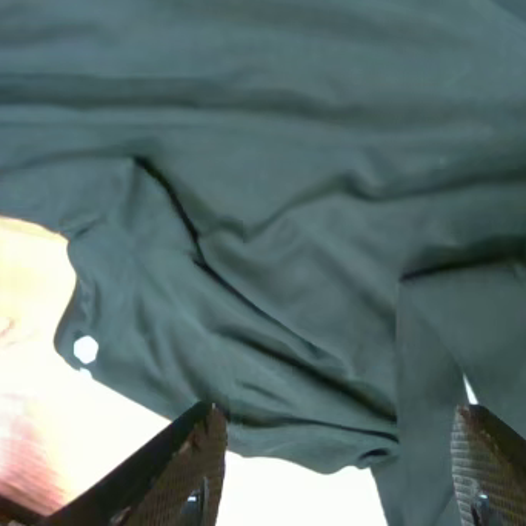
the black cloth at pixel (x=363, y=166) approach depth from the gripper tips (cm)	21
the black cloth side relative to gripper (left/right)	right
